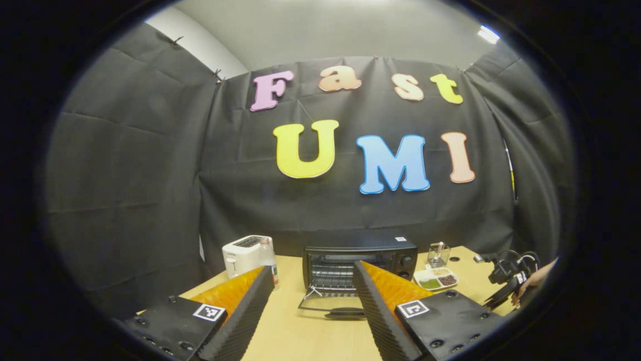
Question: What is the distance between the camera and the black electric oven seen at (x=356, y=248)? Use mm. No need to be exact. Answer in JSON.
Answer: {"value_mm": 490}

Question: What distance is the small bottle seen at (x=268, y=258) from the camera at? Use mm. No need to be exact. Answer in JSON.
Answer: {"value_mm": 519}

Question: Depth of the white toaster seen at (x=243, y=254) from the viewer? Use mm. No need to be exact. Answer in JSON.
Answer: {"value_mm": 523}

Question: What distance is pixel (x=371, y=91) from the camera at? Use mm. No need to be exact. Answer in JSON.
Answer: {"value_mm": 907}

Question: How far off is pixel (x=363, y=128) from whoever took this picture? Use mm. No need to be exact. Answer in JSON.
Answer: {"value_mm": 892}

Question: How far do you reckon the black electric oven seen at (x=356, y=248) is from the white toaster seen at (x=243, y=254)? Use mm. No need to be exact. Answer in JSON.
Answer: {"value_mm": 378}

